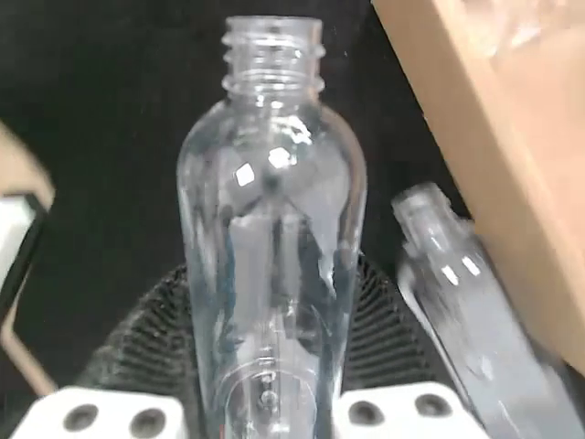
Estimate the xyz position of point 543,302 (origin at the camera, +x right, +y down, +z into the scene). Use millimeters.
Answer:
(91, 31, 147)

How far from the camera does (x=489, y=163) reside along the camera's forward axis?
0.131 metres

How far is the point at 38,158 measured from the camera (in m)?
0.169

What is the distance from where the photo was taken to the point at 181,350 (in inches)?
4.28

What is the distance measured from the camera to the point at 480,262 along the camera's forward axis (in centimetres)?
15.1

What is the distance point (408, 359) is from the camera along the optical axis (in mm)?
104

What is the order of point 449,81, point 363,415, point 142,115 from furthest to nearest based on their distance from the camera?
point 142,115
point 449,81
point 363,415

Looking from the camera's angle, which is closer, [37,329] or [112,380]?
[112,380]

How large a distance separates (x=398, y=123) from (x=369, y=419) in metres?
0.116

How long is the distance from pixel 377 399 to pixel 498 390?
9.3 cm

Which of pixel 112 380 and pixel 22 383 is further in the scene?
pixel 22 383

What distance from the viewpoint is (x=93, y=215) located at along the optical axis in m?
0.173

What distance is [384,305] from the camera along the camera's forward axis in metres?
0.122

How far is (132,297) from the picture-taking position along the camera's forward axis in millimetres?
179

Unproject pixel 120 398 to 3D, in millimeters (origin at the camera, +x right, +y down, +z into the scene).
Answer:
(-36, 40, 90)

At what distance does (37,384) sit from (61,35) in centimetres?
14.9

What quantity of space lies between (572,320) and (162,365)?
0.126 meters

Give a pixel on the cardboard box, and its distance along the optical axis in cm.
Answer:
(484, 119), 11.9 cm

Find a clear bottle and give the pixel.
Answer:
(272,210)
